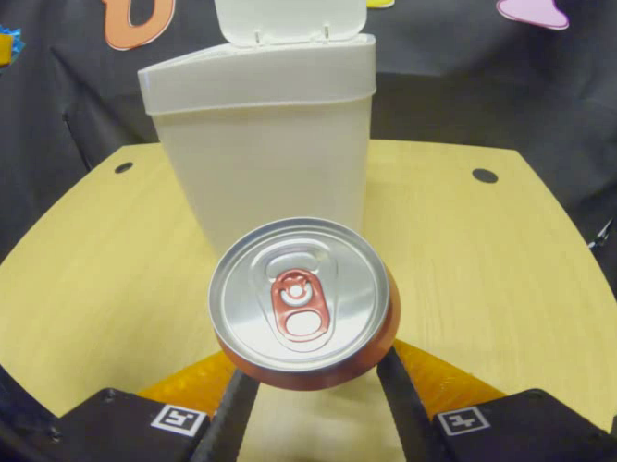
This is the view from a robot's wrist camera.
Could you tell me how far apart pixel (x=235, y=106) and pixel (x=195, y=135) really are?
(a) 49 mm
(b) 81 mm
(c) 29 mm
(a) 49 mm

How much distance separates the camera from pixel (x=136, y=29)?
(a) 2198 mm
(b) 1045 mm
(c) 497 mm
(c) 497 mm

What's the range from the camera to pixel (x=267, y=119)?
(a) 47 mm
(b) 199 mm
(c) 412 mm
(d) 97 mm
(b) 199 mm

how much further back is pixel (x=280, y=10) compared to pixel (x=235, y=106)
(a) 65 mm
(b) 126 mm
(a) 65 mm

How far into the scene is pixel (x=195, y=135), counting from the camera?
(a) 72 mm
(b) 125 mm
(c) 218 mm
(c) 218 mm

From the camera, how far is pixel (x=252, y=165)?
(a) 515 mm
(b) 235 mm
(b) 235 mm

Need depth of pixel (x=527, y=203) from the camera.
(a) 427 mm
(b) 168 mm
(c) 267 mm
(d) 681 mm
(a) 427 mm

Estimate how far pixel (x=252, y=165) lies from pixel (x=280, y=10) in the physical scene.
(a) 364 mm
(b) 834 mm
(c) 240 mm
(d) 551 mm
(c) 240 mm

